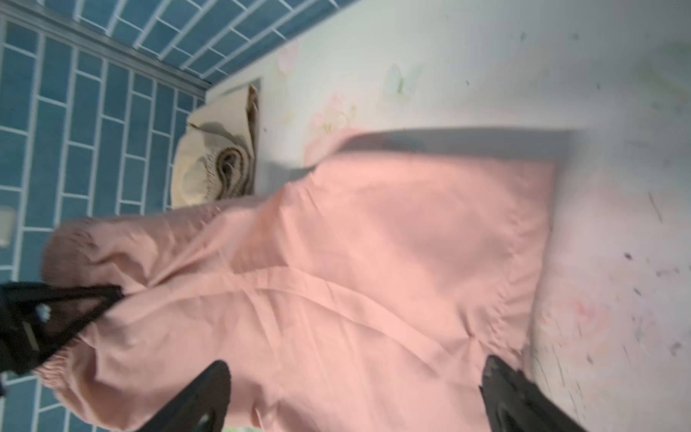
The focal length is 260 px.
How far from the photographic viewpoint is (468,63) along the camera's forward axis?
22.9 cm

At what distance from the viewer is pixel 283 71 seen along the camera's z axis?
0.412 meters

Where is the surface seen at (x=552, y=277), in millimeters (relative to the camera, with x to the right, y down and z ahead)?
(145, 40, 176)

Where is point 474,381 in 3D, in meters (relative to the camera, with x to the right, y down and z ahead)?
(0.099, 0.118, 0.192)

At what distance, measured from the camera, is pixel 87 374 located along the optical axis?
0.260 m

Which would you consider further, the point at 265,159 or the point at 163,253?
the point at 265,159

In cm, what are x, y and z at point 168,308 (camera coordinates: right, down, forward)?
(-19.8, 9.8, 29.2)

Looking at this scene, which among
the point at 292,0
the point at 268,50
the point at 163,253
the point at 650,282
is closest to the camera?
the point at 650,282

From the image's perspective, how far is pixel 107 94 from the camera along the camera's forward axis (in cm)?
52.6

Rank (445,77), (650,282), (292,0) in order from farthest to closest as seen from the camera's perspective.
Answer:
(292,0)
(445,77)
(650,282)

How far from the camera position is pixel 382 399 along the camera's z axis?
0.235 metres

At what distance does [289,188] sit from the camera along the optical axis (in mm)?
321

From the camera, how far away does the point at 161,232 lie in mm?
284

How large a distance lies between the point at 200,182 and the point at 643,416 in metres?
0.569

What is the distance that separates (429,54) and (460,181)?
0.436 ft

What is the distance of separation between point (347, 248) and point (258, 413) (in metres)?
0.229

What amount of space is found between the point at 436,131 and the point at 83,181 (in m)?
0.645

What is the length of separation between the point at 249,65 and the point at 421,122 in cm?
38.3

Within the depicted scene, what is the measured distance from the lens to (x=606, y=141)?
165 mm

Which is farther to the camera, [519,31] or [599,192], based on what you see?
[519,31]

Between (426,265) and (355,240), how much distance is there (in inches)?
2.96

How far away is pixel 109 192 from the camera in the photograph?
21.04 inches

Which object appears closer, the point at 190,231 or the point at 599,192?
the point at 599,192
